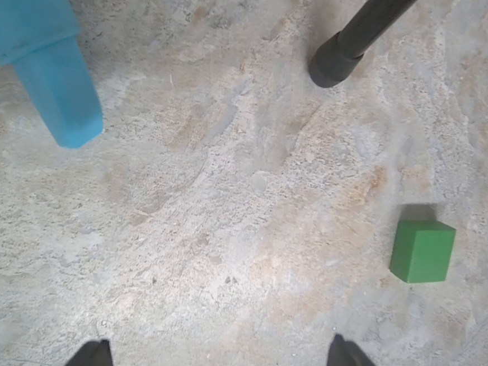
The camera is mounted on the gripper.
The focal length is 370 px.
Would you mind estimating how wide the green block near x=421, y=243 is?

~3.1 cm

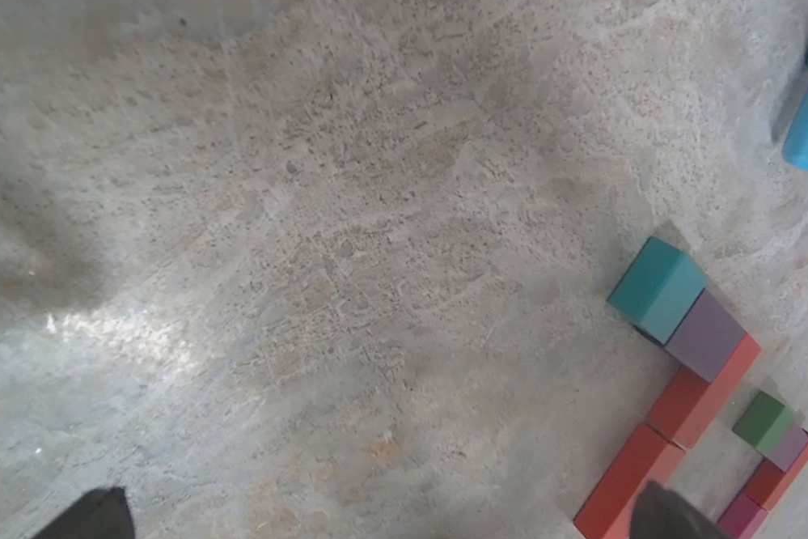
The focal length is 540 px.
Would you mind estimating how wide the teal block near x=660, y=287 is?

~3.0 cm

